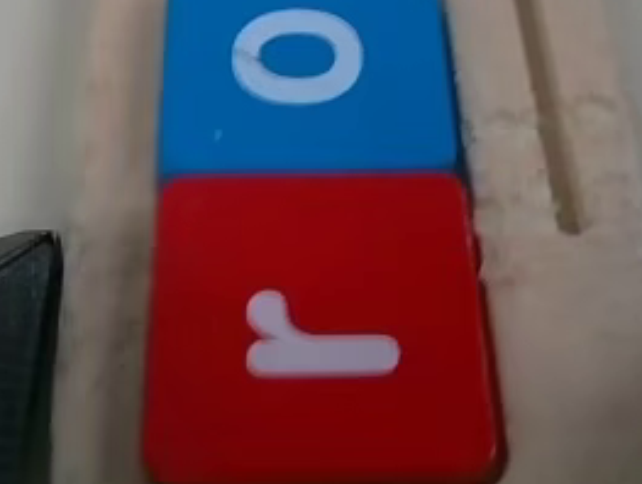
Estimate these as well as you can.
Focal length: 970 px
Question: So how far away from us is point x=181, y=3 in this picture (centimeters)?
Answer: about 10.1 cm

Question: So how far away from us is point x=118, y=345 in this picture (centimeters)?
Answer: about 9.0 cm

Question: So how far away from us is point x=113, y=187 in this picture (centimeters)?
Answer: about 9.9 cm

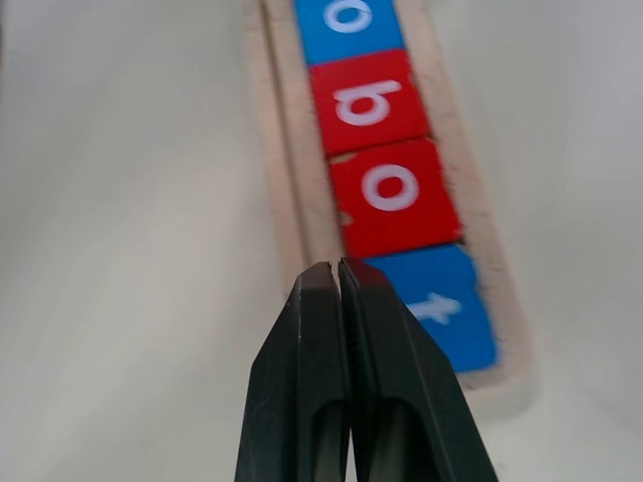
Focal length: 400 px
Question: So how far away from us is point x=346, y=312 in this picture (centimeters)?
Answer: about 7.5 cm

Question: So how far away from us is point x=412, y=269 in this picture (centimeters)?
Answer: about 10.5 cm

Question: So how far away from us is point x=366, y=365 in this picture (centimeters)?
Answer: about 6.2 cm

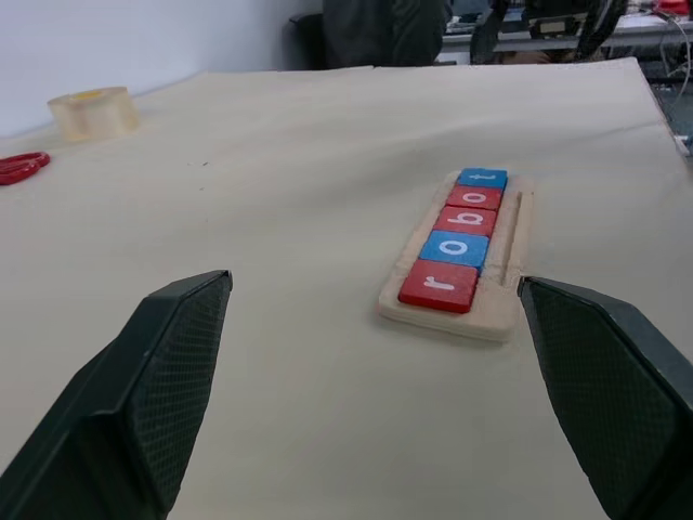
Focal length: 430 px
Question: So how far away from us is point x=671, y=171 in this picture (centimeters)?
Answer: about 28.8 cm

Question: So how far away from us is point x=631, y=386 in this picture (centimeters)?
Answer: about 6.4 cm

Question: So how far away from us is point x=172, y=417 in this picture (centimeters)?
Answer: about 6.8 cm

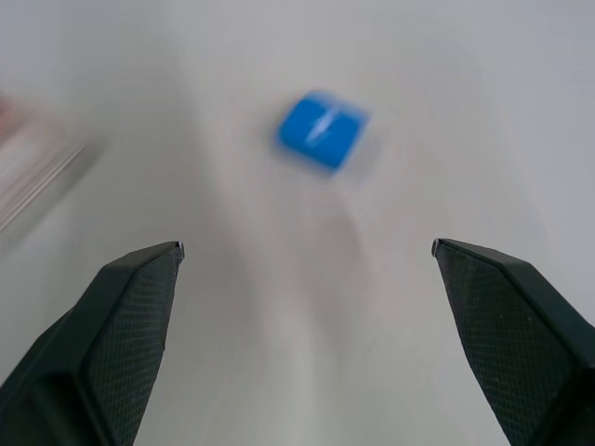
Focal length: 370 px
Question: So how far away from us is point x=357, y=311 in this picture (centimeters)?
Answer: about 13.7 cm

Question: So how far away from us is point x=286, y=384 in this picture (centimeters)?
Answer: about 12.3 cm

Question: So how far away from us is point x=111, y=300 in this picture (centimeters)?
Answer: about 6.5 cm

